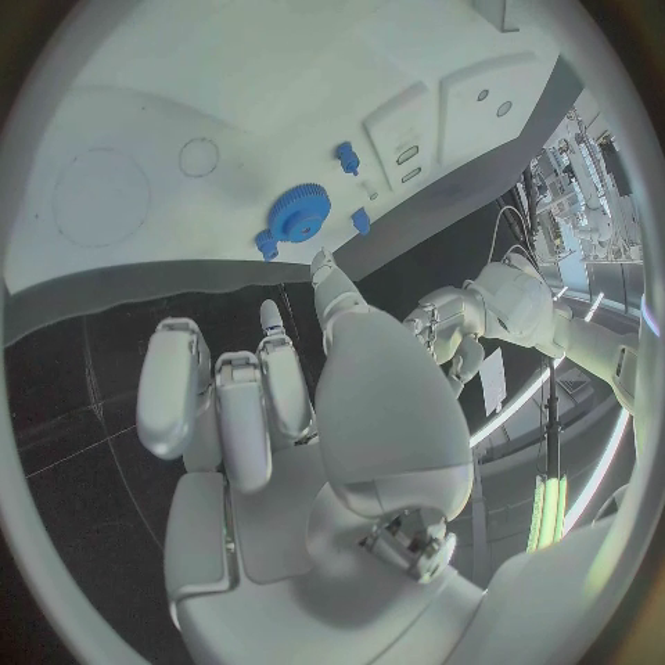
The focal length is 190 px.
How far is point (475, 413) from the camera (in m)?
0.908
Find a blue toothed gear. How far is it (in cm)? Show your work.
Pixel: (301, 211)
Edges: (287, 191), (309, 235)
Size in pixels = √((309 − 287)² + (235 − 191)²) = 49 px
Physical size ≈ 4.0 cm
Depth = focal length × physical size ÷ size in pixels = 190 × 4.0 ÷ 49 = 15.5 cm
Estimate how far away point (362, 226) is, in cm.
22.1
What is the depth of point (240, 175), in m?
0.100
